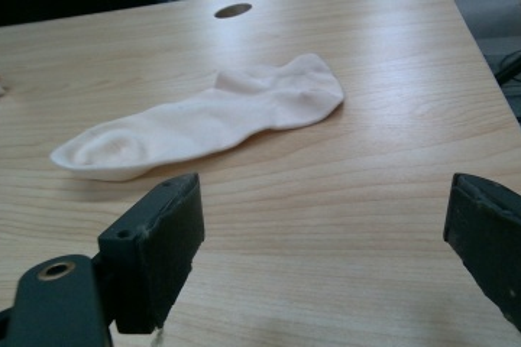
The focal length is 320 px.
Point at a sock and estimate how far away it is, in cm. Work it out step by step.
Position in the image: (262, 97)
Edges: (53, 161), (335, 77)
Size in the image = sqrt((335 - 53)^2 + (161 - 77)^2) = 294 px
Physical size: about 19.9 cm
Depth = focal length * physical size / size in the image = 320 * 19.9 / 294 = 21.7 cm
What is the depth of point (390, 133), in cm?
18.4
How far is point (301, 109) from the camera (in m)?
0.215
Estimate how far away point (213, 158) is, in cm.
19.7
